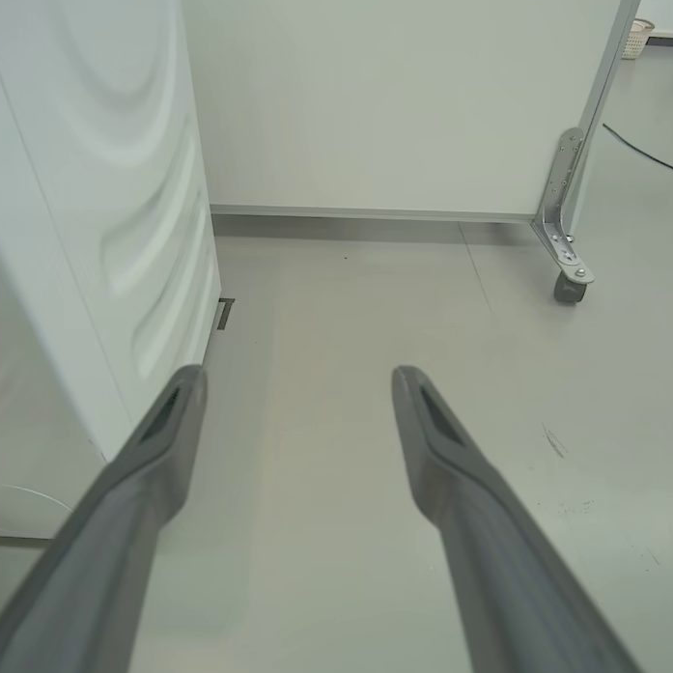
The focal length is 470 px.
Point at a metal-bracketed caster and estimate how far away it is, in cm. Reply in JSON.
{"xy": [574, 280], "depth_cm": 74.3}
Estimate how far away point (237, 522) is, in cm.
52.8
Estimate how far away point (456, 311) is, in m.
0.784
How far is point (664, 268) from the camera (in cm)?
85.0
